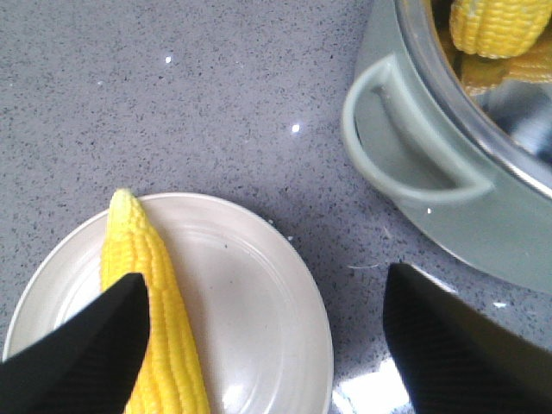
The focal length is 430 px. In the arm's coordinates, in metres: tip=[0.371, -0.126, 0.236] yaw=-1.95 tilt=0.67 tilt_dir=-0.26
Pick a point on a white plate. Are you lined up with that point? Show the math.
White plate: pixel (260, 319)
Going straight down, the gripper lands at: (285, 304)
Gap right in the image ≈ -0.017 m
Gap up in the image ≈ -0.010 m
Image right, in the arm's axes = (cos(yaw), sin(yaw)) = (cos(-1.95), sin(-1.95)) = (-0.370, -0.929)
Image up, in the arm's axes = (-sin(yaw), cos(yaw)) = (0.929, -0.370)
Move = gap right * image right + gap up * image up = -0.017 * (-0.370, -0.929) + (-0.010) * (0.929, -0.370) = (-0.003, 0.019) m
Goal = tip + move = (0.371, -0.126) + (-0.003, 0.019) = (0.368, -0.107) m
Length of the move = sqrt((-0.003)^2 + 0.019^2) = 0.019 m
Lined up (within 0.02 m)? 0.019 < 0.02, so yes
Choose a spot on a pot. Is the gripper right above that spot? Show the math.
Pot: pixel (470, 180)
Going straight down, the gripper lands at: (285, 304)
Gap right in the image ≈ 0.077 m
Gap up in the image ≈ 0.046 m
Image right, in the arm's axes = (cos(yaw), sin(yaw)) = (cos(-1.95), sin(-1.95)) = (-0.370, -0.929)
Image up, in the arm's axes = (-sin(yaw), cos(yaw)) = (0.929, -0.370)
Move = gap right * image right + gap up * image up = 0.077 * (-0.370, -0.929) + 0.046 * (0.929, -0.370) = (0.014, -0.089) m
Goal = tip + move = (0.371, -0.126) + (0.014, -0.089) = (0.385, -0.215) m
Length of the move = sqrt(0.014^2 + (-0.089)^2) = 0.090 m
Lined up (within 0.02 m)? 0.090 >= 0.02, so no
